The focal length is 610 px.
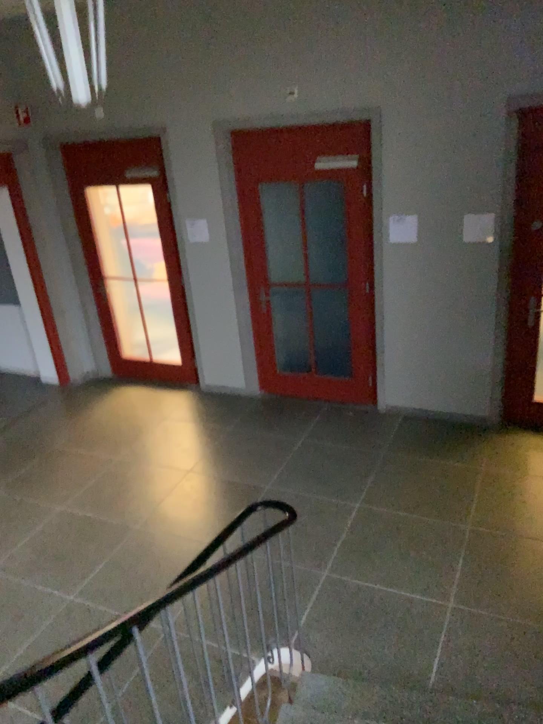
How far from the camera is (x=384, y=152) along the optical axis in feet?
14.6

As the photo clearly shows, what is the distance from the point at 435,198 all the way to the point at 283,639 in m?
3.14

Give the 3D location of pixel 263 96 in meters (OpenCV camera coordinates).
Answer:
(-0.06, -1.98, 4.66)

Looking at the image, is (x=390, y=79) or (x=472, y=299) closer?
(x=390, y=79)

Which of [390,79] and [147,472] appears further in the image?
[147,472]

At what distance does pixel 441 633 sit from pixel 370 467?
154cm

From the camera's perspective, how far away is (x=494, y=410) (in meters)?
4.85

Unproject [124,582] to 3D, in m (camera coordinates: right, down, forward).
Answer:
(-0.89, 1.39, 3.68)

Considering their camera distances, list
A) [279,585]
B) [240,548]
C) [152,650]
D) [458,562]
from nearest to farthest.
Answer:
1. [240,548]
2. [152,650]
3. [279,585]
4. [458,562]

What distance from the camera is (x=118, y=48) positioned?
484 cm

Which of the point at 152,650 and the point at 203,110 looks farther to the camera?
the point at 203,110

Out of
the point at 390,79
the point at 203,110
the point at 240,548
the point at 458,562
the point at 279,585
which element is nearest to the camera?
the point at 240,548

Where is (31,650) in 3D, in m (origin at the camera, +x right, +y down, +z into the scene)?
(-1.29, 1.60, 3.26)

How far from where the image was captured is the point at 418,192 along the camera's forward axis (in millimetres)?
4465

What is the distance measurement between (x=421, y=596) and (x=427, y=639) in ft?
0.95

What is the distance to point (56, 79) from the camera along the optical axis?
2.77m

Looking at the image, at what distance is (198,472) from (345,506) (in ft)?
4.03

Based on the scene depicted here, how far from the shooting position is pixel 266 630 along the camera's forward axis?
9.78 feet

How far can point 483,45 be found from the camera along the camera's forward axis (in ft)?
12.9

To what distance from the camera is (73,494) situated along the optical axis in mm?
4559

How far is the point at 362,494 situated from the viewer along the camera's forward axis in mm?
4234

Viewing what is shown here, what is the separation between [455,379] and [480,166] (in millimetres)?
1656

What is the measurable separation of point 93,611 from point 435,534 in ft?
6.93
